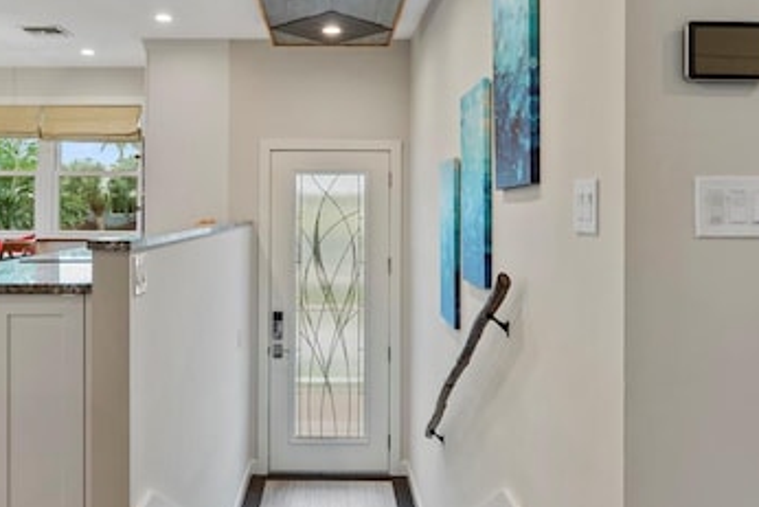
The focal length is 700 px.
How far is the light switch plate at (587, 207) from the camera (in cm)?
164.8
